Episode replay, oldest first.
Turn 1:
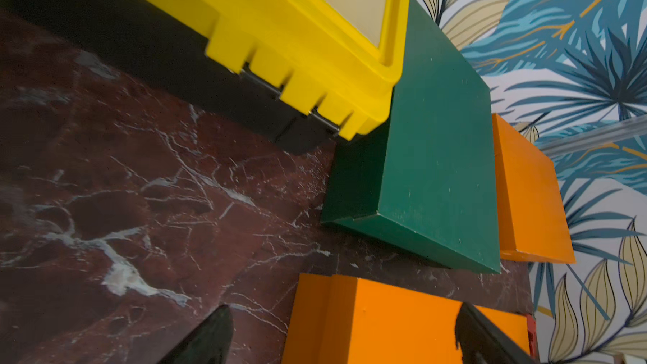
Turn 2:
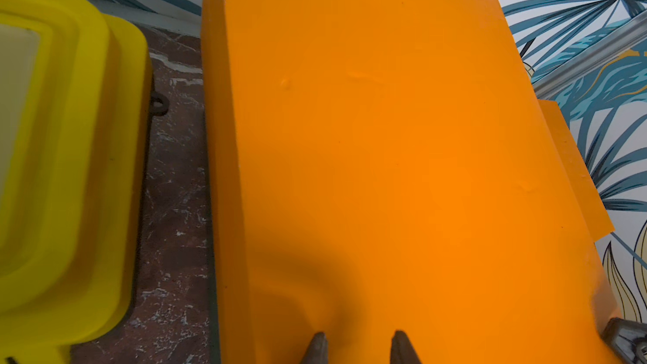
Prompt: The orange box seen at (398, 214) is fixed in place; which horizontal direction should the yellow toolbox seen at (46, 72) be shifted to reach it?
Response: right

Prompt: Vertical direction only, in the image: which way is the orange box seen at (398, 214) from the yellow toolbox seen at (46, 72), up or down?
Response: down

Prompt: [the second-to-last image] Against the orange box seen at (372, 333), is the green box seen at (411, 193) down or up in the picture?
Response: up

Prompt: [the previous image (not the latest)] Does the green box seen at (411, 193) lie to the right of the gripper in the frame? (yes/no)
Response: Yes.

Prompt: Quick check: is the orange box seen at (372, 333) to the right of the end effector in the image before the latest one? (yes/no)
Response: Yes.

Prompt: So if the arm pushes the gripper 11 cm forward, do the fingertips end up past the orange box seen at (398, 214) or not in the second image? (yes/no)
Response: Yes.

